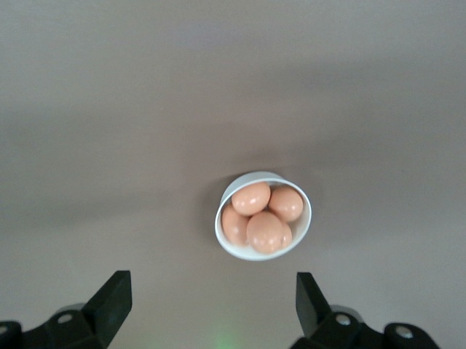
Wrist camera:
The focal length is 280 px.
Q: distance from camera to the egg @ (250, 200)? Measure in millimeters. No need to be exact. Just the number.
A: 318
Q: Along whichever side is longest, how long is the egg @ (250, 200)? Measure in millimeters. No need to be exact. Just the number.
A: 47
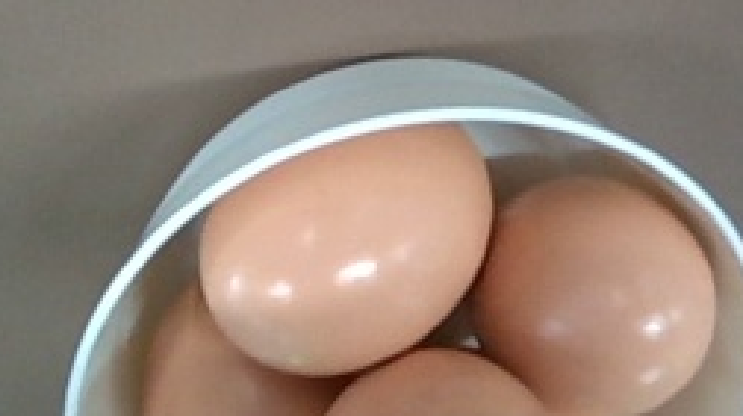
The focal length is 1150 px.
Q: distance from camera to the egg @ (337, 258)? Measure in millimeters. No need to be exact. Just the number.
A: 169
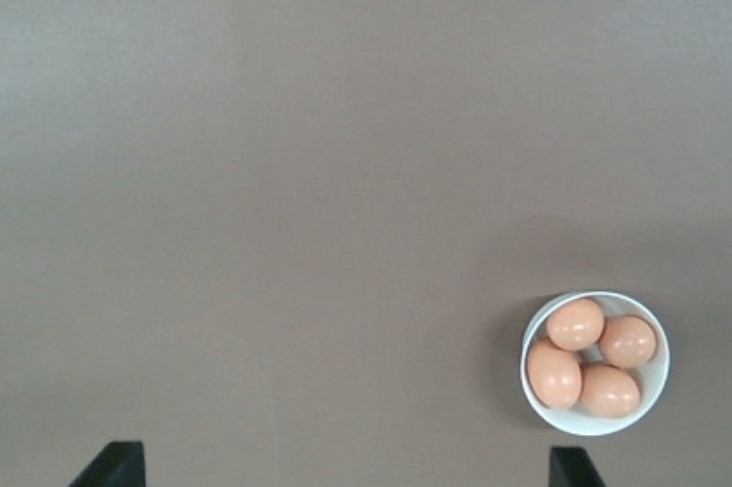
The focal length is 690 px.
Q: distance from camera to the egg @ (555, 368)? Measure in millimeters. No need to be exact. Just the number.
A: 532
